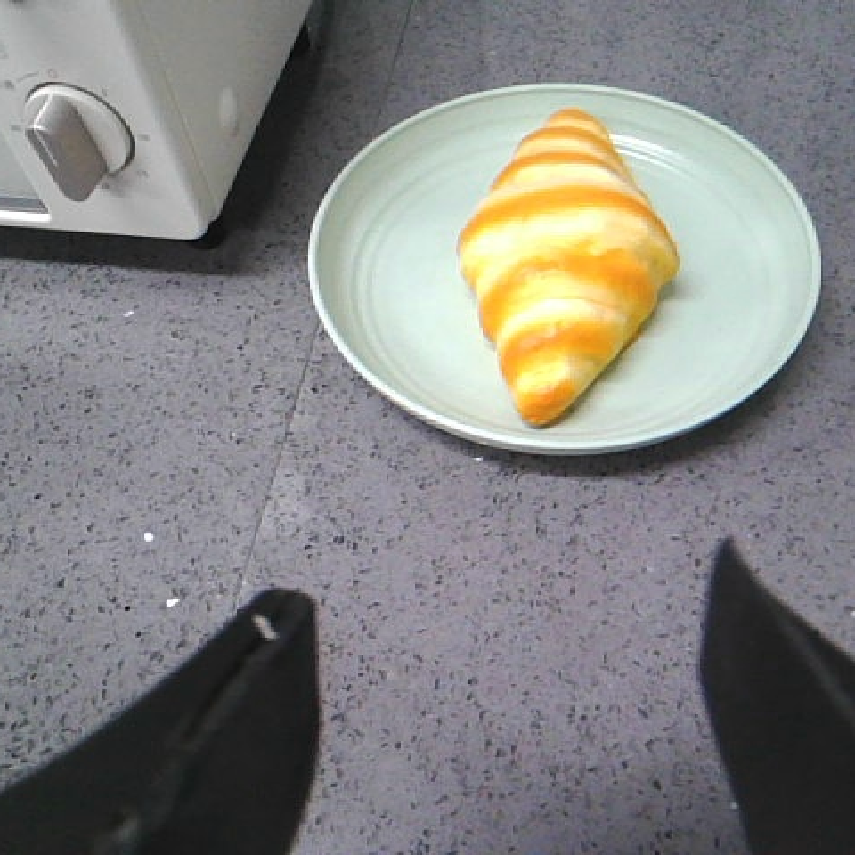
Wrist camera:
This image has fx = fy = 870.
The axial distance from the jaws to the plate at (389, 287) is 256 mm.
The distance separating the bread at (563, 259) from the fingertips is 214 mm.
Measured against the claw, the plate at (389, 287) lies left.
